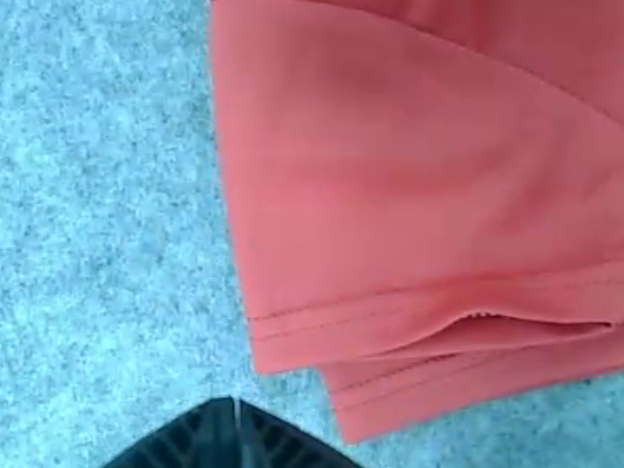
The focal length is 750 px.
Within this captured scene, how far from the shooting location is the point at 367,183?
0.669ft

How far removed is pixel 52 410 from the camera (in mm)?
226

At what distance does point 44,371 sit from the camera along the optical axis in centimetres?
22.4

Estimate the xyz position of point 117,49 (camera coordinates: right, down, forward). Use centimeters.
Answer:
(-5.2, -4.9, 20.5)

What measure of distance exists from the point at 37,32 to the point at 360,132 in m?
0.090

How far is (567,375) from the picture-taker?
0.736ft

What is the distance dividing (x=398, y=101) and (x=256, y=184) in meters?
0.043

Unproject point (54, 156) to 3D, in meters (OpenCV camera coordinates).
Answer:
(-0.072, -0.022, 0.210)

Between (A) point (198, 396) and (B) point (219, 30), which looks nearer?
(B) point (219, 30)

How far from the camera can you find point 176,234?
0.217m

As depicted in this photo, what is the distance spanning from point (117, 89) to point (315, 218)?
64 mm

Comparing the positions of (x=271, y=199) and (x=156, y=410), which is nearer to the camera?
(x=271, y=199)

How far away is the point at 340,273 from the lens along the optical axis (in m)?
0.211

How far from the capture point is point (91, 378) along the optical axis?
0.738 ft

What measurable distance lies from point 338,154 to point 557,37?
66 mm

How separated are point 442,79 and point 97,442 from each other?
0.148m

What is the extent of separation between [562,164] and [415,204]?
41mm

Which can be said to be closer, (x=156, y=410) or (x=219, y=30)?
(x=219, y=30)

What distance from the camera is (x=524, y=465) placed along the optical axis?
23.8 cm

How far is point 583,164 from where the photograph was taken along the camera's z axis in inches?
8.28

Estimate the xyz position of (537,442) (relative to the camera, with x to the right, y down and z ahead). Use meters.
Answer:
(0.071, 0.065, 0.236)
